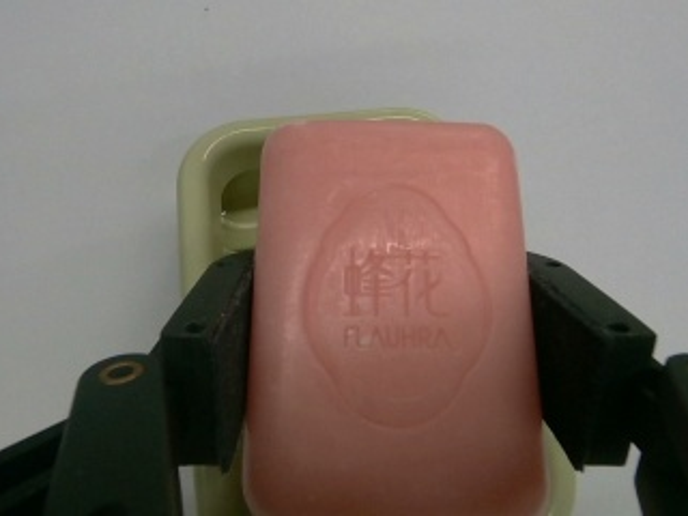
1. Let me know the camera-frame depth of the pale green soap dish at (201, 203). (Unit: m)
0.124 metres.
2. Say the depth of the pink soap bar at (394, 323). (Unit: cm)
7.8 centimetres.
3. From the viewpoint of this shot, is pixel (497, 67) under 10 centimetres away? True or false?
False.
